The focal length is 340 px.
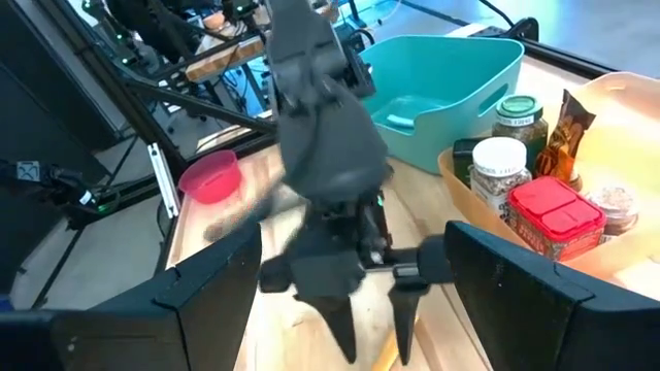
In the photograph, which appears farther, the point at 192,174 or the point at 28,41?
the point at 28,41

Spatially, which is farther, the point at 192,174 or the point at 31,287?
the point at 31,287

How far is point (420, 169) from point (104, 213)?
68.2cm

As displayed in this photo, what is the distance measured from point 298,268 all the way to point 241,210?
1.216 ft

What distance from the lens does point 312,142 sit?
19.9 cm

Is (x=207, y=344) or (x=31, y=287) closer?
(x=207, y=344)

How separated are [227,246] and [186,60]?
1850 millimetres

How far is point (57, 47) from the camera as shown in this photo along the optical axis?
3255mm

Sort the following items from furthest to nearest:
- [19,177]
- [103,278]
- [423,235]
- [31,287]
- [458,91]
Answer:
[31,287] → [103,278] → [19,177] → [458,91] → [423,235]

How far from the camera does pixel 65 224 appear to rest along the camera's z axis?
281.2 centimetres

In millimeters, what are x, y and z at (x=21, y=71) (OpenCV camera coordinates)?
(-2689, -977, 2917)

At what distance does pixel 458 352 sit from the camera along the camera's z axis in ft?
0.969

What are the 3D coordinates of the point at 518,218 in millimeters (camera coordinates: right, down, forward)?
(169, 32, 297)

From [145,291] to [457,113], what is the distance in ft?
1.290

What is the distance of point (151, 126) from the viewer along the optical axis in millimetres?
644

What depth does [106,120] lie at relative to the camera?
3.621m

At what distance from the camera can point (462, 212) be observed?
0.403m

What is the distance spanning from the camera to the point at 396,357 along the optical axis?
1.017 ft

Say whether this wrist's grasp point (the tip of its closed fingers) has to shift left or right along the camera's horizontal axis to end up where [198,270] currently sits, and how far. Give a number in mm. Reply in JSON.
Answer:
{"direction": "left", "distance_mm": 38}

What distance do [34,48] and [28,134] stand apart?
36.11 inches

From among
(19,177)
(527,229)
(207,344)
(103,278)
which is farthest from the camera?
(103,278)

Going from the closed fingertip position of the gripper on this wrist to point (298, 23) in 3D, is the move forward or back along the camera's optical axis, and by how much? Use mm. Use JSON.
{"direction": "forward", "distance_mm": 110}

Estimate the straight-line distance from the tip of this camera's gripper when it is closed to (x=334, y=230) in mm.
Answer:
122

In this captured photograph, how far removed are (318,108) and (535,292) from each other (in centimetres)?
15.5

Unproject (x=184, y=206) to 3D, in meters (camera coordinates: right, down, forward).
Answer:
(-0.279, 0.045, 0.649)

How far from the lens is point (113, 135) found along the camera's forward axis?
12.159 ft

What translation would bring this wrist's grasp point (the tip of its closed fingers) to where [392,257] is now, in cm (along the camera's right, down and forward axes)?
(4.1, 4.0, 15.8)
